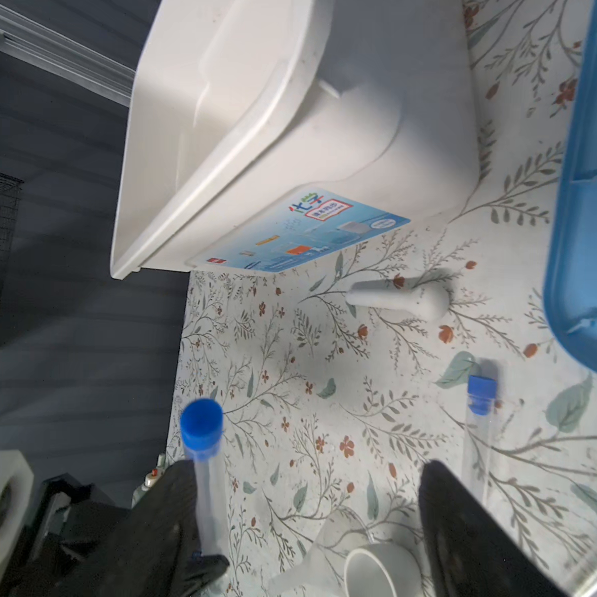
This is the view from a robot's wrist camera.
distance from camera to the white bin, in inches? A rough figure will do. 6 inches
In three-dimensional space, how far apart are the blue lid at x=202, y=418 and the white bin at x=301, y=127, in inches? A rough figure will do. 4 inches
